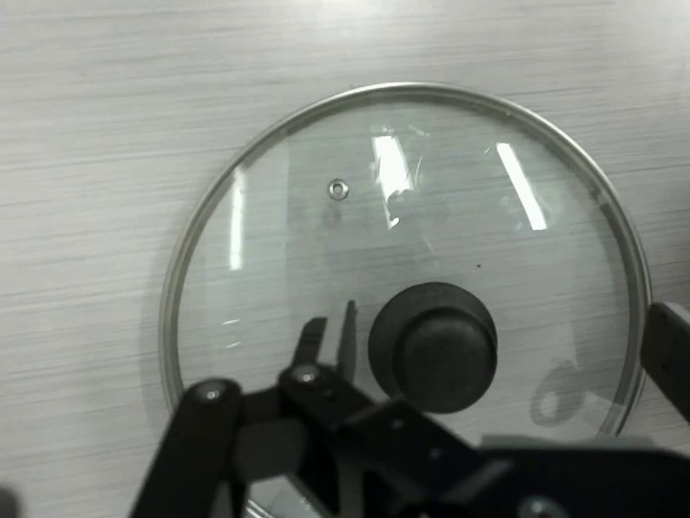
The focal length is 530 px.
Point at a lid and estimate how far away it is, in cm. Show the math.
Pixel: (412, 200)
Endpoints: (187, 228), (648, 288)
Span in the image = sqrt((648 - 187)^2 + (288 - 228)^2) = 465 px
True span ≈ 24.0 cm
Depth = focal length * true span / span in the image = 530 * 24.0 / 465 = 27.4 cm
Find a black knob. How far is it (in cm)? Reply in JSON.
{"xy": [434, 329], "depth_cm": 20.9}
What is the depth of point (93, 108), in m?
0.245
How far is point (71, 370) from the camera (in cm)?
25.4
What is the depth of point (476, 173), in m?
0.270
